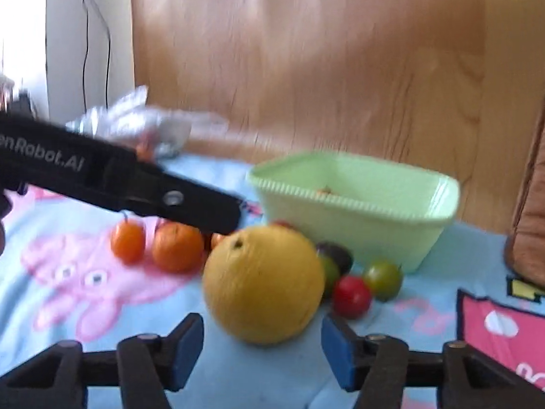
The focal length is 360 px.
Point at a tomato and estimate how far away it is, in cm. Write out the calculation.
Pixel: (352, 296)
Edges: (332, 297), (372, 297)
Apparent size = 372 - 332 = 40 px
Real size ≈ 2.3 cm
Distance from the camera = focal length × real size / apparent size = 360 × 2.3 / 40 = 20.7 cm
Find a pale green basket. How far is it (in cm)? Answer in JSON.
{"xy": [390, 226], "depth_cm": 23.2}
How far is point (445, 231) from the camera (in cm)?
33.8
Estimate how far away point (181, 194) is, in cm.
12.1
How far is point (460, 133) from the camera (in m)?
0.378
